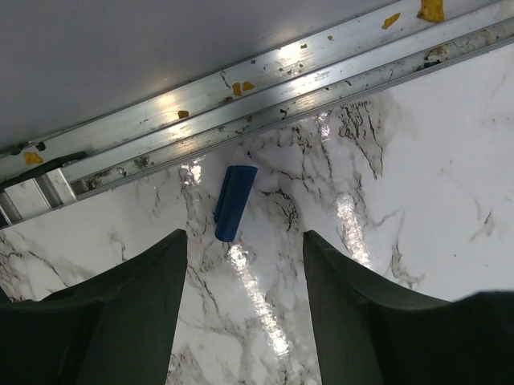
Tip to tip, the blue marker cap measures about 4 centimeters.
The blue marker cap sits 16 centimeters from the camera.
